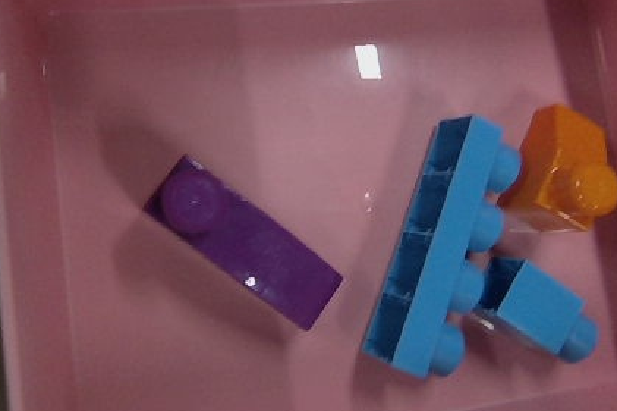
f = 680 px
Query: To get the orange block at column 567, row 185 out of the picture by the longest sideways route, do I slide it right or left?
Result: left
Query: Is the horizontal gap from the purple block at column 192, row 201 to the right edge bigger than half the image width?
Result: yes
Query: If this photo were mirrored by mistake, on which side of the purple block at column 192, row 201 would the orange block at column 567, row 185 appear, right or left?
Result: left
